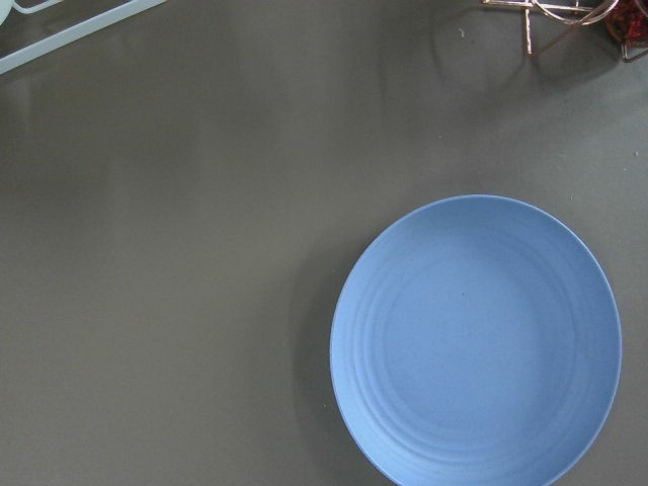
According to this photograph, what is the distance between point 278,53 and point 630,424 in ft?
1.369

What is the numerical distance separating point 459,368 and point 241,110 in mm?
259

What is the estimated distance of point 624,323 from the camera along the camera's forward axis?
39.6cm

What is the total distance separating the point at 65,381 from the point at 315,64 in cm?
29.3

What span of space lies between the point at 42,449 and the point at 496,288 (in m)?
0.352

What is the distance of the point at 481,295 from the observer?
0.374 m

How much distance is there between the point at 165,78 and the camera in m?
0.345

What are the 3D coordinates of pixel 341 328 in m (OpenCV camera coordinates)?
(0.013, 0.060, 0.343)

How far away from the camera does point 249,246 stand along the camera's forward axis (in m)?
0.349

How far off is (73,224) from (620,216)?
0.432 metres

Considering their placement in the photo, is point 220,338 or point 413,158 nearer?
point 220,338

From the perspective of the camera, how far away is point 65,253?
330 millimetres

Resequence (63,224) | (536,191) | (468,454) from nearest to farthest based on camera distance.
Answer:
(63,224)
(468,454)
(536,191)

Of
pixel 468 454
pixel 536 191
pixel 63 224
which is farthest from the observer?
pixel 536 191

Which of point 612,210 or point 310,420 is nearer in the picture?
point 310,420

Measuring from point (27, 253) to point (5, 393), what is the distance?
9.6cm

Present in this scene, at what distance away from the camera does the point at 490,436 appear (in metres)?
0.368

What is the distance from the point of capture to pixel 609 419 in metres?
0.390

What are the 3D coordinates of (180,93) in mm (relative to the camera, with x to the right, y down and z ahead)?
(-106, -112, 346)

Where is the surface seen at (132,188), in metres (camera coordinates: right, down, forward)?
(-0.138, -0.041, 0.338)

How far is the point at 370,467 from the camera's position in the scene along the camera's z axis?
35.8 cm

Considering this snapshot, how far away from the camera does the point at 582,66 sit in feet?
1.296

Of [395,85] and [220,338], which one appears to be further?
[395,85]
